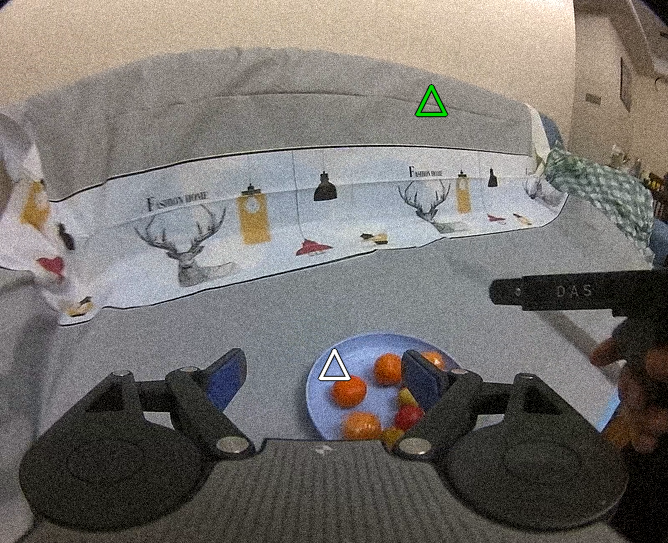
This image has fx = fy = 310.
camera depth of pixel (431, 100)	74.0 cm.
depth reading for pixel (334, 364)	39.0 cm.
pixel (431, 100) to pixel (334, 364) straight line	76.4 cm.
